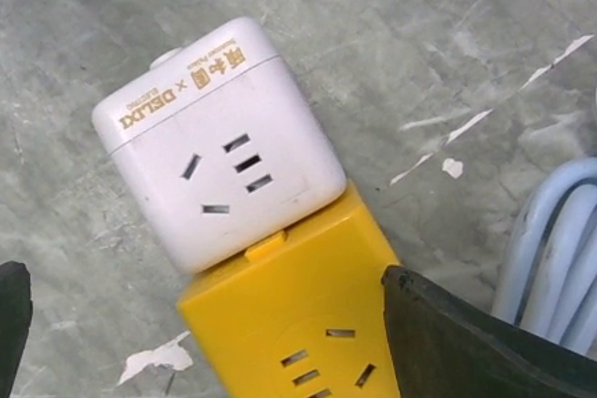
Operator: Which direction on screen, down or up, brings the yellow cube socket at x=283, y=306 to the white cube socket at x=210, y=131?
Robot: up
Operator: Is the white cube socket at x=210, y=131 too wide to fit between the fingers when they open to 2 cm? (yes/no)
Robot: yes
